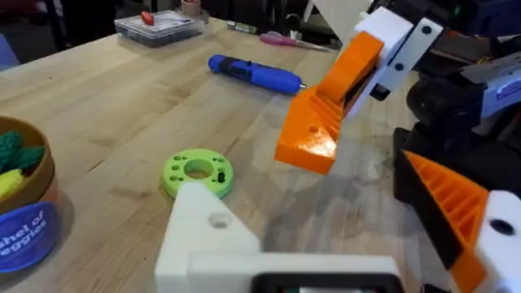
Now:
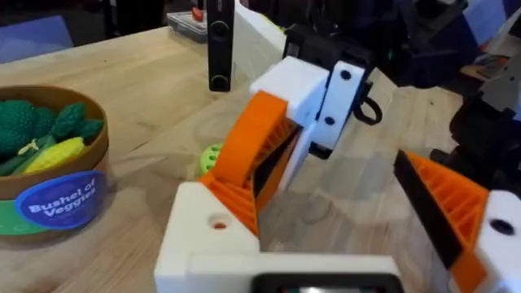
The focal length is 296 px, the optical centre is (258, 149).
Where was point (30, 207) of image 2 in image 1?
out of view
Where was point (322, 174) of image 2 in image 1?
[291, 167]
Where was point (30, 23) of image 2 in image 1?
out of view
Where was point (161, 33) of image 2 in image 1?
[111, 42]
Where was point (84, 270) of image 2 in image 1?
out of view
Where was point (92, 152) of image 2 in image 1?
[34, 183]
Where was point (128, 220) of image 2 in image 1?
[89, 247]
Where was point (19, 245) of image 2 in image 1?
out of view
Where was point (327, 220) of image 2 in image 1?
[300, 215]
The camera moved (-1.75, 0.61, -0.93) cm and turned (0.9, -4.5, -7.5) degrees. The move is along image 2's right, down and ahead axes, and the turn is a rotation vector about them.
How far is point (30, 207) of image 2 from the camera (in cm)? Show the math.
In image 1: out of view, so can't triangulate
Estimated depth ~ 23.7 cm
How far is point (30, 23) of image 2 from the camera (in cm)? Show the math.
In image 1: out of view, so can't triangulate
Estimated depth ~ 130.7 cm
